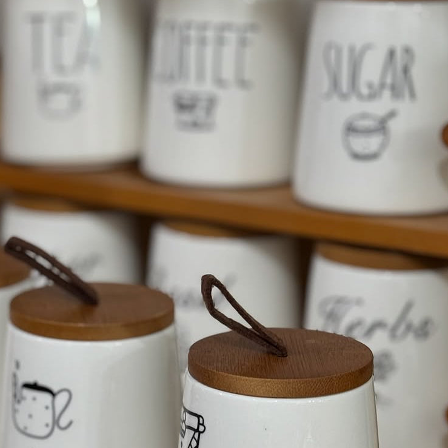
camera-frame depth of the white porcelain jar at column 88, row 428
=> 83.2 cm
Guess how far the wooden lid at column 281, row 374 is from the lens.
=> 75.5 cm
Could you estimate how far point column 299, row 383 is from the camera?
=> 74.8 cm
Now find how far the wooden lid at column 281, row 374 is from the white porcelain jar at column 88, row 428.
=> 11.7 cm
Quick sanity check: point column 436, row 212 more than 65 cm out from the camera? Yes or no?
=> yes
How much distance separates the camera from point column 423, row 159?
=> 91.2 cm
